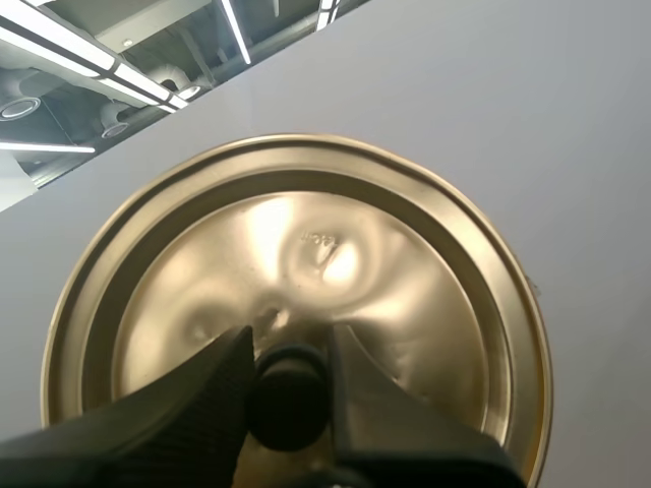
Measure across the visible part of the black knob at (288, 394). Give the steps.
Actual size ~ 2.9 cm
Endpoints: (288, 347), (288, 450)
Size in pixels = 450 - 347 = 103 px
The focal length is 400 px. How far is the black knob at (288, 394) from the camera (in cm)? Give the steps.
Distance from the camera = focal length * actual size / size in pixels = 400 * 2.9 / 103 = 11.3 cm
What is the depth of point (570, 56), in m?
0.350
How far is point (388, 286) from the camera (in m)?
0.142
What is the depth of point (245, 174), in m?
0.139
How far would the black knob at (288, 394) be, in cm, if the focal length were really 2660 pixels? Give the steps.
Distance from the camera = focal length * actual size / size in pixels = 2660 * 2.9 / 103 = 74.9 cm
